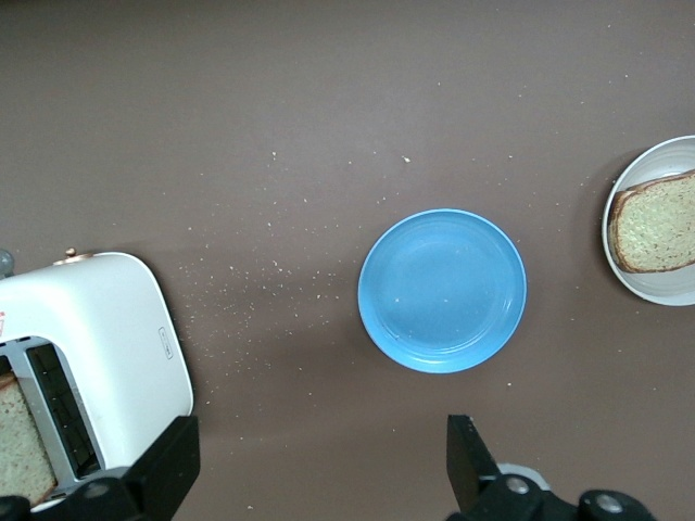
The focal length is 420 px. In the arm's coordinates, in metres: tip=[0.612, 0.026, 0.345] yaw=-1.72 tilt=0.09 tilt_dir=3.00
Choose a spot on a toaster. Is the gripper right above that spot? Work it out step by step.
Toaster: pixel (98, 347)
Going straight down, the gripper lands at: (342, 265)
Offset right in the picture ≈ -0.212 m
Offset up in the picture ≈ -0.042 m
Picture right, in the arm's axes = (cos(yaw), sin(yaw)) = (cos(-1.72), sin(-1.72)) = (-0.149, -0.989)
Picture up, in the arm's axes = (-sin(yaw), cos(yaw)) = (0.989, -0.149)
Move = offset right × picture right + offset up × picture up = -0.212 × (-0.149, -0.989) + (-0.042) × (0.989, -0.149) = (-0.010, 0.216) m
Goal = tip + move = (0.612, 0.026) + (-0.010, 0.216) = (0.602, 0.242) m
Distance to move = √((-0.010)² + 0.216²) = 0.216 m
Lined up (within 0.02 m)? 0.216 ≥ 0.02, so no
